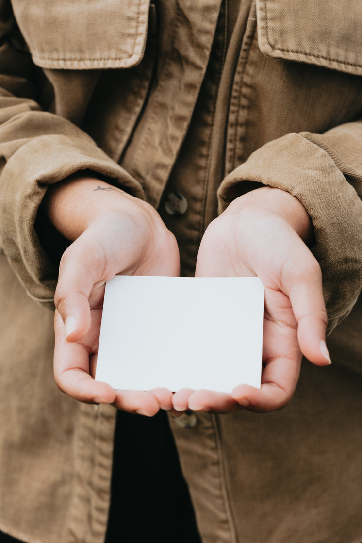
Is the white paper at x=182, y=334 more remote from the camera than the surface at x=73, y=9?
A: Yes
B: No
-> B
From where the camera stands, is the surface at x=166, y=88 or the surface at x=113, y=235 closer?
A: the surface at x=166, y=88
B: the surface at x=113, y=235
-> B
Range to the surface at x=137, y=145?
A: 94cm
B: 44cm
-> B
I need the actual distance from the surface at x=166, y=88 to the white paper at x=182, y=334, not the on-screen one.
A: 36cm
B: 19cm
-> B
